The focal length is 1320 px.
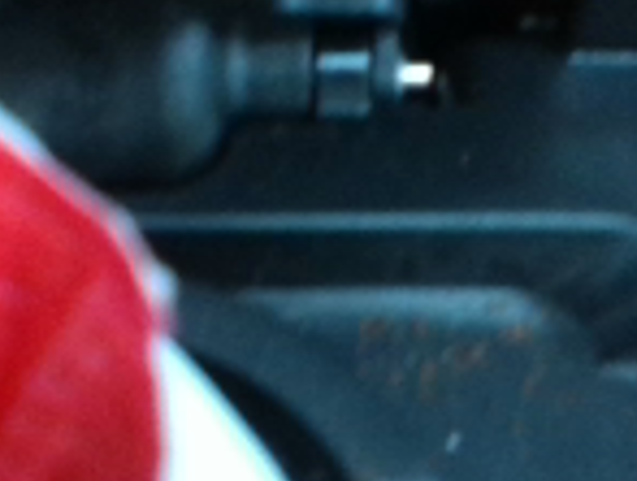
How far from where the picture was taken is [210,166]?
111mm

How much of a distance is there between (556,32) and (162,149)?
0.125 feet

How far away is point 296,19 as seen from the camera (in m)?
0.11

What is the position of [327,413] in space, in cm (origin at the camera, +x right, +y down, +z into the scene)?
(0.1, 1.3, 10.1)

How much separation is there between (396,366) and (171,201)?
2.4 centimetres

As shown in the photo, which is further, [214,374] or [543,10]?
[543,10]

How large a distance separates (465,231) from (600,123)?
0.02 m

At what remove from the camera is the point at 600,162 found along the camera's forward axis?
0.11 meters

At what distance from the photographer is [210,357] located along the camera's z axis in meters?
0.10

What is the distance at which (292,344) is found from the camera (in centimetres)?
10.5

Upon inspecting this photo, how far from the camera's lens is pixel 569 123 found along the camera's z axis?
115 millimetres

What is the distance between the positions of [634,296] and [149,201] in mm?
41

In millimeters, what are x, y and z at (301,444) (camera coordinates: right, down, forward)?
(-1, 15, 102)

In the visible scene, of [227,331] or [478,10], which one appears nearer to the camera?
[227,331]

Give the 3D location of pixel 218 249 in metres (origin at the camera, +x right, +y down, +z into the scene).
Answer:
(-0.008, 0.001, 0.111)

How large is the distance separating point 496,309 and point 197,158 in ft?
0.10

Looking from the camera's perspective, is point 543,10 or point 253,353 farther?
point 543,10

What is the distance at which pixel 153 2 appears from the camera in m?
0.11

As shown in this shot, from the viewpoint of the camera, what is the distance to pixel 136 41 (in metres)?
0.11

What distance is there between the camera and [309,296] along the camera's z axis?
11.5 centimetres
